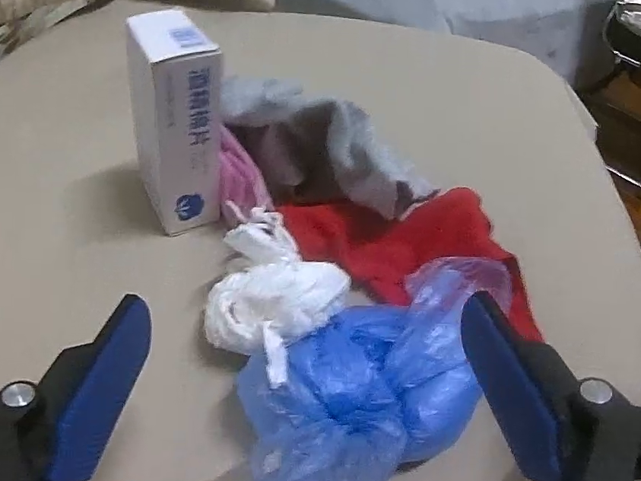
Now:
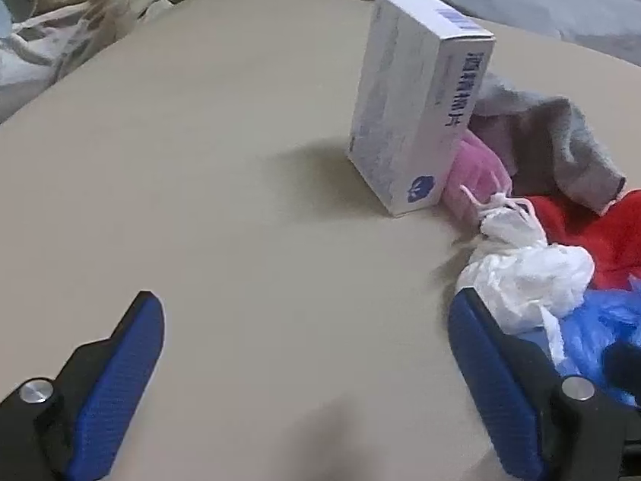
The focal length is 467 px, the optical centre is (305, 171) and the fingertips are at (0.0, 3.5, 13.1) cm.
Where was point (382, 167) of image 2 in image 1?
[153, 189]
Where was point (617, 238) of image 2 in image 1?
[420, 244]
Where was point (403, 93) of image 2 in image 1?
[146, 116]
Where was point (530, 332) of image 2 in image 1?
[259, 354]
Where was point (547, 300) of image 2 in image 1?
[276, 321]
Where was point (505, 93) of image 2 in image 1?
[266, 102]
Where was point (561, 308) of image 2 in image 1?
[293, 329]
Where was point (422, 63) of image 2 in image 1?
[147, 85]
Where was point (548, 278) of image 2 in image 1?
[275, 298]
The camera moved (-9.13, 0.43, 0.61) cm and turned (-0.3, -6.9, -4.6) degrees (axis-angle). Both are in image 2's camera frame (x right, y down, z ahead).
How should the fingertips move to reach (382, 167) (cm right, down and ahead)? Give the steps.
Same point in image 1: (153, 189)
Lens distortion: small
Corrected for the turn = (153, 189) rotated by (0.3, 6.9, 4.6) degrees = (212, 176)
Parallax in x = 212 − 382 = -170 px
Pixels from centre = 212 − 305 = -93 px
Depth = (focal length × move right − pixels from centre × move ahead) ÷ parallax = (467 × (-9.13) − (-93) × 0.61) ÷ (-170) = (-4263.71 − (-56.73)) ÷ (-170) = -4206.98 ÷ (-170) = 24.7 cm
Right of the camera = (x − centre x) × depth ÷ focal length = (382 − 305) × 24.7 ÷ 467 = 4.1 cm
Down from the camera = (y − centre y) × depth ÷ focal length = (167 − 171) × 24.7 ÷ 467 = -0.2 cm
Offset = (right, down, depth) − fingertips = (4.1, -0.2, 24.7) − (0.0, 3.5, 13.1) = (4.1, -3.7, 11.6) cm
Between the fingers? no
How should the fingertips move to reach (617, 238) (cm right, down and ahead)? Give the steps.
Same point in image 1: (420, 244)
Lens distortion: too large to triangulate
Depth ≈ 21.4 cm
Right of the camera ≈ 17.2 cm
Down from the camera ≈ 3.7 cm
Offset = (right, down, depth) − fingertips = (17.2, 3.7, 21.4) − (0.0, 3.5, 13.1) = (17.2, 0.2, 8.3) cm
Between the fingers? no
